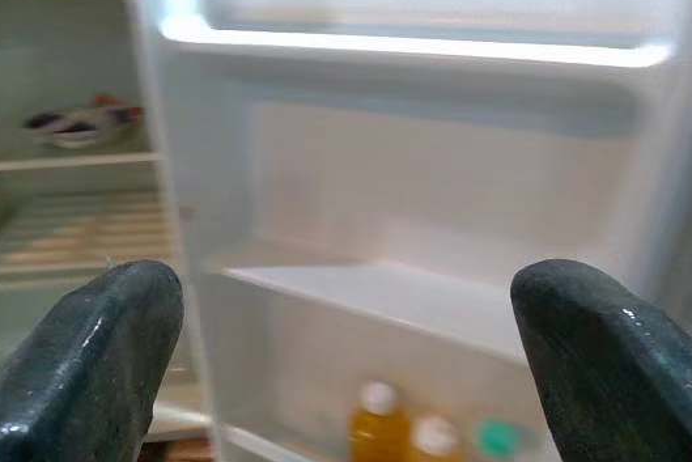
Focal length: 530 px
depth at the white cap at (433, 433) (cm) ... 51.2
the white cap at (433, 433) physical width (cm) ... 4.4
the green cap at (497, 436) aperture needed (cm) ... 3.6
